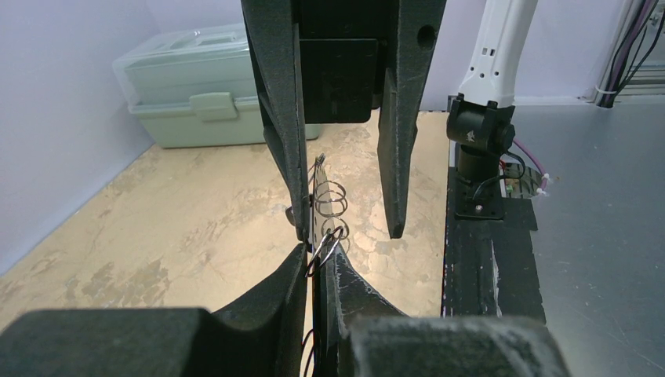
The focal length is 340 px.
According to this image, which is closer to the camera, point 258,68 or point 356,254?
point 258,68

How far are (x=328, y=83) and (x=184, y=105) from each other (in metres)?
0.623

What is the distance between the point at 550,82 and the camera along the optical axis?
0.708 meters

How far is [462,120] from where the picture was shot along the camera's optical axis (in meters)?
0.472

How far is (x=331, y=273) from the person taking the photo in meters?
0.107

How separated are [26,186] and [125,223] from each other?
0.194 meters

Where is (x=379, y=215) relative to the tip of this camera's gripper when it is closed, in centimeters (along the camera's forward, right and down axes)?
(39.5, 7.6, 1.5)

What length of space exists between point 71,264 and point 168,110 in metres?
0.340

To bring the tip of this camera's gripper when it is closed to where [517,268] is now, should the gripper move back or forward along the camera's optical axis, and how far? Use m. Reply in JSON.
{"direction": "forward", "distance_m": 0.279}

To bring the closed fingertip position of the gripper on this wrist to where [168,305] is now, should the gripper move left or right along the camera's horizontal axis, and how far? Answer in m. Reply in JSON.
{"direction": "left", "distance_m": 0.230}

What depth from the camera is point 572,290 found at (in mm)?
395

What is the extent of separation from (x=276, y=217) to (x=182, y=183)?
0.253 meters

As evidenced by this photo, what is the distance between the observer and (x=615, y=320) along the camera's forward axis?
1.190 feet

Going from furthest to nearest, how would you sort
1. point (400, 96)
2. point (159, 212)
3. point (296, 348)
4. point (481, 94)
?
point (159, 212) → point (481, 94) → point (400, 96) → point (296, 348)

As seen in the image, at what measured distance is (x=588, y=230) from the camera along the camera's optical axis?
455 millimetres

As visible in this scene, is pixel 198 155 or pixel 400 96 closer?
pixel 400 96

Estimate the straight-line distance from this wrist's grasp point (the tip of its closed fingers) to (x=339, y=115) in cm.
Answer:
7.8

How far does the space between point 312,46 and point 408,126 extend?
0.062m

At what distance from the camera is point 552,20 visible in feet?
2.079

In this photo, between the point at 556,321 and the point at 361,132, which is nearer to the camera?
the point at 556,321

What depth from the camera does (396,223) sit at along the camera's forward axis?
0.441 ft

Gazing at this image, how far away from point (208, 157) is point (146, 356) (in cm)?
77.4

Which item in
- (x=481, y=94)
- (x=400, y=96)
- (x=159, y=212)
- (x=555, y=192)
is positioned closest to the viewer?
(x=400, y=96)

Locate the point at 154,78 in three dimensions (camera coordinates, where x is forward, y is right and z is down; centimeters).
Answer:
(68.1, -37.3, -23.0)

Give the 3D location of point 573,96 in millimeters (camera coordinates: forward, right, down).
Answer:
(710, 502, -202)

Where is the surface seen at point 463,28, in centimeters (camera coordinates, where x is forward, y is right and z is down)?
(68.8, 25.8, -33.4)

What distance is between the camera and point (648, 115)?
0.633 meters
